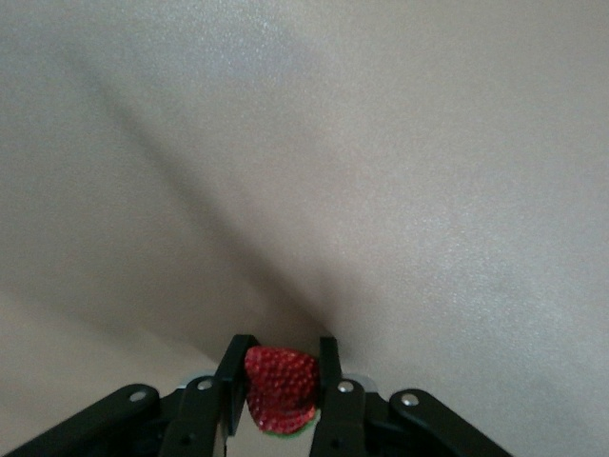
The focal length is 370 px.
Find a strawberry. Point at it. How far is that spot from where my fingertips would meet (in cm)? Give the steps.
Where the fingertips would meet: pixel (284, 372), depth ≈ 16.4 cm
Strawberry: pixel (282, 375), depth ≈ 13.6 cm
Ahead = object depth - fingertip depth = 13.6 - 16.4 = -2.8 cm
Right of the fingertips ≈ 0.1 cm
Down from the fingertips ≈ -0.9 cm
Distance = √(ahead² + right² + down²) = √((-2.8)² + 0.1² + (-0.9)²) = 2.9 cm
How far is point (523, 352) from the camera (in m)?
0.148
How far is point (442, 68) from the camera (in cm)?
13.0
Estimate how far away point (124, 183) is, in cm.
14.0
